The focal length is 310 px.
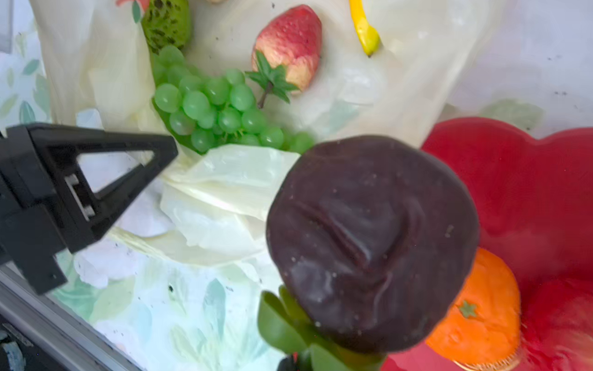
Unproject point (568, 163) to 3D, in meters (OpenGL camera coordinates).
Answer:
(0.158, 0.012, -0.175)

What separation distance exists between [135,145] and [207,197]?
56mm

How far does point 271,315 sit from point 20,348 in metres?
0.385

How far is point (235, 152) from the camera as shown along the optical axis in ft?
0.730

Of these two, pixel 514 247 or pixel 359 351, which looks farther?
pixel 514 247

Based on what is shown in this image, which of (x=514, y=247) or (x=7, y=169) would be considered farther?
(x=514, y=247)

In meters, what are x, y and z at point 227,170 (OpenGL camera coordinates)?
(-0.049, 0.009, -0.222)

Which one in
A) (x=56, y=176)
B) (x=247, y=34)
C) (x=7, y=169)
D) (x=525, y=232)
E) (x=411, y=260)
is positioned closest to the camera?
(x=411, y=260)

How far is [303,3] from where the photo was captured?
0.282 metres

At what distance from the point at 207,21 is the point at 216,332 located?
0.893ft

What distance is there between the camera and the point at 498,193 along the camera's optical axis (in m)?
0.202

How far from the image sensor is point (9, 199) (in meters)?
0.144

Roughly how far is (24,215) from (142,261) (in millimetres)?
163

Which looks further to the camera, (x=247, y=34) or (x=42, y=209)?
(x=247, y=34)

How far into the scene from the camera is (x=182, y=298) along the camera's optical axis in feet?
0.926

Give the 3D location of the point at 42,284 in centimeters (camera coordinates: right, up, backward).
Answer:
(-12.8, -4.7, -15.8)

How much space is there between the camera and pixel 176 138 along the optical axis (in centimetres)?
24.0

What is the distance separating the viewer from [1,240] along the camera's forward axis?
0.145 metres

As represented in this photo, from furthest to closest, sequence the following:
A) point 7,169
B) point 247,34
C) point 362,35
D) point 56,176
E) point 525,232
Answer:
point 247,34 → point 362,35 → point 525,232 → point 56,176 → point 7,169

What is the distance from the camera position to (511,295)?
17.0 centimetres

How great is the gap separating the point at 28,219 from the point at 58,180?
0.026 metres

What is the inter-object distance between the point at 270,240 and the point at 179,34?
0.260 metres

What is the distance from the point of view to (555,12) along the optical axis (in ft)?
0.729
